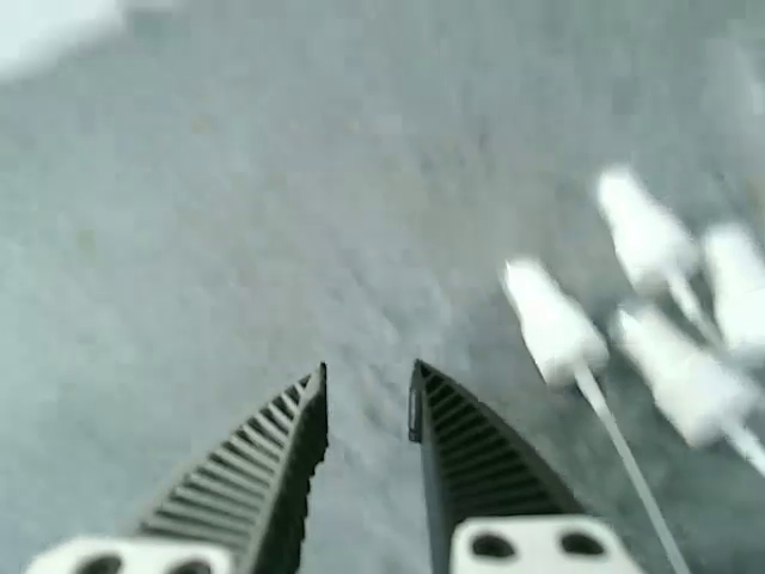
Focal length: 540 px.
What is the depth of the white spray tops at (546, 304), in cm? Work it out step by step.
Real size ≈ 4.2 cm
Endpoints: (523, 258), (576, 364)
Size in pixels = sqrt((576 - 523)^2 + (364 - 258)^2) = 119 px
Distance from the camera = focal length * real size / size in pixels = 540 * 4.2 / 119 = 19.1 cm
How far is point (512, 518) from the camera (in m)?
0.080
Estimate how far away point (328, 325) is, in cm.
20.7
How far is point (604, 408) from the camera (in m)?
0.167
